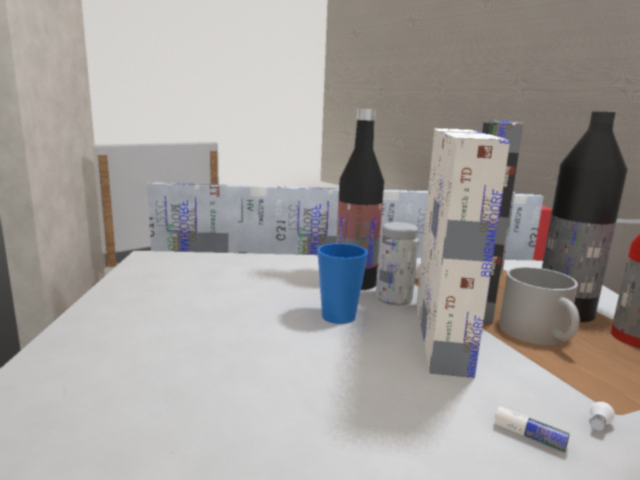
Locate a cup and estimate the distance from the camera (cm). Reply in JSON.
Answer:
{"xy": [340, 280], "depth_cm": 65.9}

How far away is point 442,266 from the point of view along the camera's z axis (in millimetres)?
528

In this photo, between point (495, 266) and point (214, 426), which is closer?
point (214, 426)

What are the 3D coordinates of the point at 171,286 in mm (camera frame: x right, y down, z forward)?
(-251, 79, 798)

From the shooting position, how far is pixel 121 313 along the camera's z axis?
0.692 metres

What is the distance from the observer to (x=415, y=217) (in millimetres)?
1133

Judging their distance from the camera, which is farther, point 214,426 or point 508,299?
point 508,299

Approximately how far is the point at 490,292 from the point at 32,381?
600mm

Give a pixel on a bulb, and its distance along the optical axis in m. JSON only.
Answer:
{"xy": [601, 415], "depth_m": 0.474}

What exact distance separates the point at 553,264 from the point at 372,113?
1.201ft

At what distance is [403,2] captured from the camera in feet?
16.228

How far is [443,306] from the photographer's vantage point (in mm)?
541

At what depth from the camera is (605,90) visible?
3.692 meters

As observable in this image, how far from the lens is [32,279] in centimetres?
126.9

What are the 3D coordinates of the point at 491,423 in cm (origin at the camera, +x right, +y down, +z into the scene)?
(17.5, 18.7, 48.1)

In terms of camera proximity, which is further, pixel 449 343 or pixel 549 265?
pixel 549 265

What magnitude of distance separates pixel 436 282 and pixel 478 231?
85 millimetres

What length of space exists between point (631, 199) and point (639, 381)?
3.748 meters

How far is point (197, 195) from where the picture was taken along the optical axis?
3.601 ft
